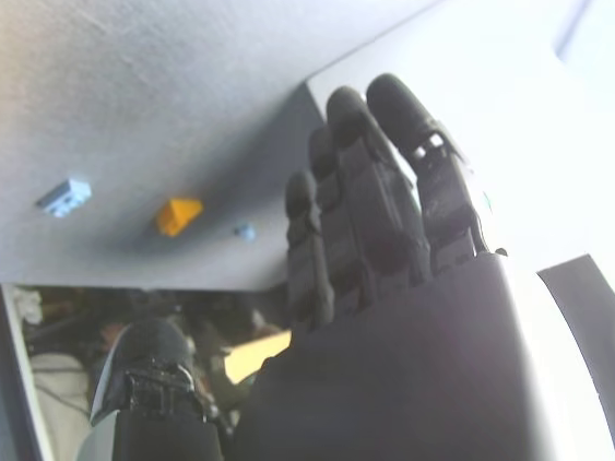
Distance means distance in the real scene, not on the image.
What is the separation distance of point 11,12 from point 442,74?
222 mm

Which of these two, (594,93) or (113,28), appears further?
(594,93)

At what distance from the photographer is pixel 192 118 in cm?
25.6

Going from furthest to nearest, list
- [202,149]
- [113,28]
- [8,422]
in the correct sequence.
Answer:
[8,422] → [202,149] → [113,28]

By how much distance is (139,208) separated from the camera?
33.6 cm

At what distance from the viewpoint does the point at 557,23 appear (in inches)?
12.88

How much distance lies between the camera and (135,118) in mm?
238

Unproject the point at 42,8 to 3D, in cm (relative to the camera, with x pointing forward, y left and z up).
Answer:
(16.0, 11.2, 9.4)

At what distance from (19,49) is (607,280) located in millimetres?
672

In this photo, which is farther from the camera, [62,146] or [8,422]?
[8,422]

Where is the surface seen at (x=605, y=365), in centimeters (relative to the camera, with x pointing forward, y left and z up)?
(48.5, -43.6, -19.7)

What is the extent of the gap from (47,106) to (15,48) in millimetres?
38

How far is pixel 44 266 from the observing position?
14.15 inches

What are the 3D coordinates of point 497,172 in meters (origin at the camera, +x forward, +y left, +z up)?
(0.209, -0.113, 0.035)

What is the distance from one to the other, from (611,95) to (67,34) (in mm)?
454

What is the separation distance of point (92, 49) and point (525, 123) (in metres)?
0.237

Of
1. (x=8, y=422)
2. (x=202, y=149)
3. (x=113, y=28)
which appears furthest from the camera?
(x=8, y=422)

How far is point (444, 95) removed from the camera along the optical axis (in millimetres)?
229

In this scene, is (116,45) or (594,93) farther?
(594,93)

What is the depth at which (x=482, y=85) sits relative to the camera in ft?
0.729

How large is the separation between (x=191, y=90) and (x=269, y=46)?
5.5 cm

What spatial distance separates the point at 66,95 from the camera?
203 millimetres

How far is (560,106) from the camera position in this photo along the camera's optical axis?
20.6cm
